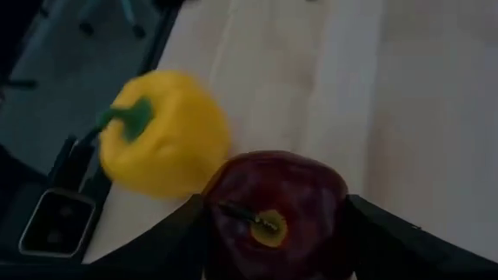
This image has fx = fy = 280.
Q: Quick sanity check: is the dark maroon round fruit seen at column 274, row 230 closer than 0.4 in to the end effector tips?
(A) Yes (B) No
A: B
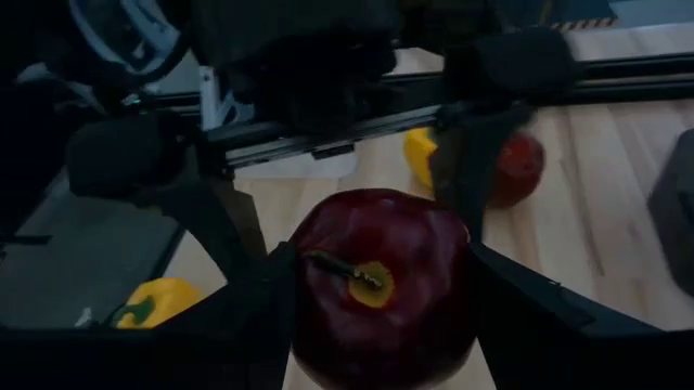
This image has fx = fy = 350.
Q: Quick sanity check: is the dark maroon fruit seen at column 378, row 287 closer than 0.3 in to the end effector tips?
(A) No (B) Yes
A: A
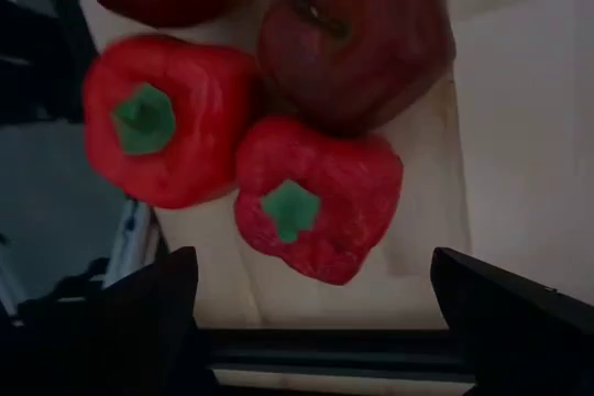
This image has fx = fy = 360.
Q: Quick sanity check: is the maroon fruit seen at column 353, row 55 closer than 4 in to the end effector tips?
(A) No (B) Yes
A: B
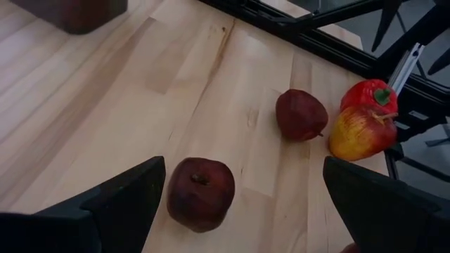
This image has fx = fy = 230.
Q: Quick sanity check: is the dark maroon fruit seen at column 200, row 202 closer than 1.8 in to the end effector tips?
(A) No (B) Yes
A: A
